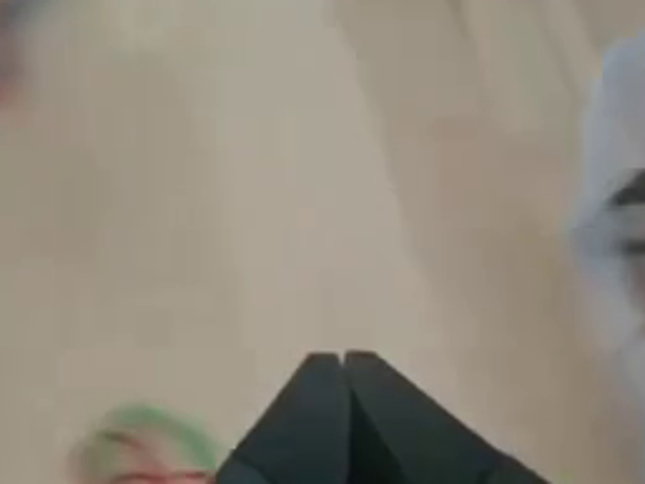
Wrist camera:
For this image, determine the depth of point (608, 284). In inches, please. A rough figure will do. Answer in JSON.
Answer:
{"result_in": 12}
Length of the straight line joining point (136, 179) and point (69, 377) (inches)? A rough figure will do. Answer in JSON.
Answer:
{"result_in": 3}
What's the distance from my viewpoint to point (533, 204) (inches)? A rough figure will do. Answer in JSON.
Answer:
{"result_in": 13}
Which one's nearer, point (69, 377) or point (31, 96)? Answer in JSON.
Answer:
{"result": "point (69, 377)"}
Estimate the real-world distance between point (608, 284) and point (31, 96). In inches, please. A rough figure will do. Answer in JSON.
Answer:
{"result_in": 10}
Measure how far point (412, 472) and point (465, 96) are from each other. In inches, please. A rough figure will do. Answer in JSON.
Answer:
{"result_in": 11}
